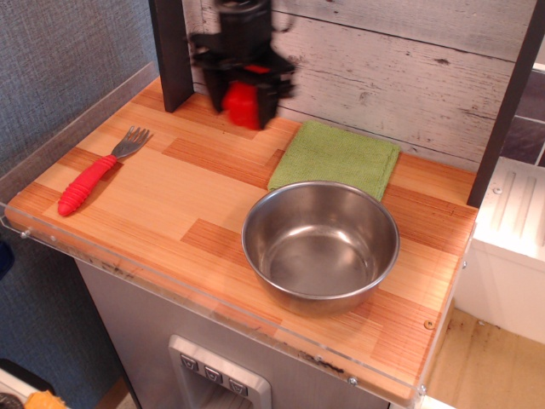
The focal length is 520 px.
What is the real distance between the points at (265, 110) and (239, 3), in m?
0.092
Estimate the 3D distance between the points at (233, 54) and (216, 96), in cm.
5.4
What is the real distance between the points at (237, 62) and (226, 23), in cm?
3.3
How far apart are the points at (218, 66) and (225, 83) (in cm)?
2.5
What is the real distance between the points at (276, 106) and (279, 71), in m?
0.055
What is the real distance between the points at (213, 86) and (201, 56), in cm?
2.9
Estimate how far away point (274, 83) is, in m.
0.431
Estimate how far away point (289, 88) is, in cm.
43.0
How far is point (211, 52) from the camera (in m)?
0.452
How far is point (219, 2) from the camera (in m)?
0.394
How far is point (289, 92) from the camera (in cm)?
43.0
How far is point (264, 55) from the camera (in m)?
0.429
